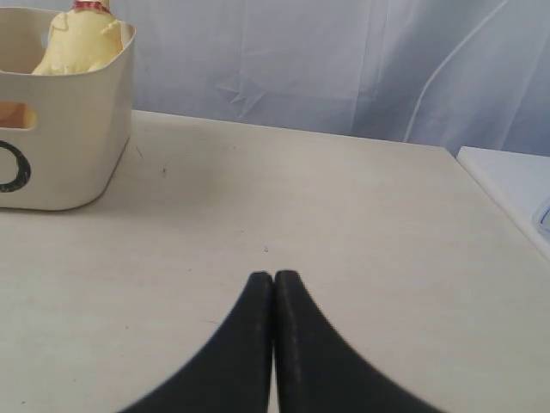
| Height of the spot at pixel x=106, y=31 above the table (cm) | 15 |
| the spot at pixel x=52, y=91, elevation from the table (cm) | 13 |
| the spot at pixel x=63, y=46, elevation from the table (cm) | 14 |
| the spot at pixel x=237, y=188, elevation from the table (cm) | 0 |
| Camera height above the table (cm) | 28 |
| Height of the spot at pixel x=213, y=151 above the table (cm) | 0 |
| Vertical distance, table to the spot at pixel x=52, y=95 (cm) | 13 |
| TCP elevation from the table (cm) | 19 |
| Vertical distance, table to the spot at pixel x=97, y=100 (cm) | 12 |
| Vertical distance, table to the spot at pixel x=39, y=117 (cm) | 11 |
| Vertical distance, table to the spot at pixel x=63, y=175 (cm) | 5 |
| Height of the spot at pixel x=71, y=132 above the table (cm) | 9 |
